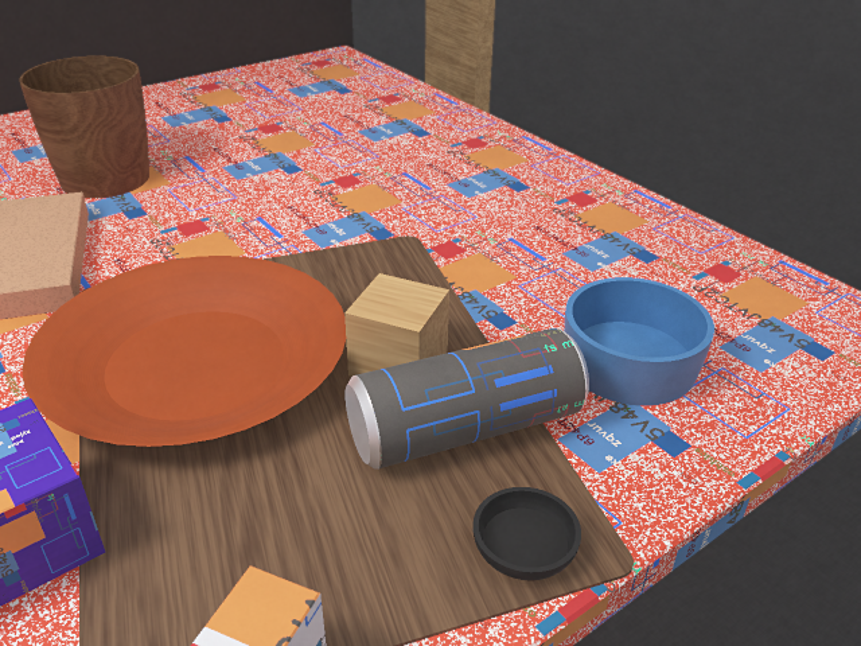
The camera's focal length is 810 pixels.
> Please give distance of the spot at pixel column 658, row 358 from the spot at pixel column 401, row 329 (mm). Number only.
155
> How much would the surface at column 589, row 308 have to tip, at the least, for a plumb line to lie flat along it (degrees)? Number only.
5
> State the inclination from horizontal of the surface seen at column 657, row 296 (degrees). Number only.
87
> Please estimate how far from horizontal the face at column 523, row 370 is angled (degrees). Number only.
34
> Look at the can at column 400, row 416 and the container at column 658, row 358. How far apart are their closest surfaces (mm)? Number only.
16
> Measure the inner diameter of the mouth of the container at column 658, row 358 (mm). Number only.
85
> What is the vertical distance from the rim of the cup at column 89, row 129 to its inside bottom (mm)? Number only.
95
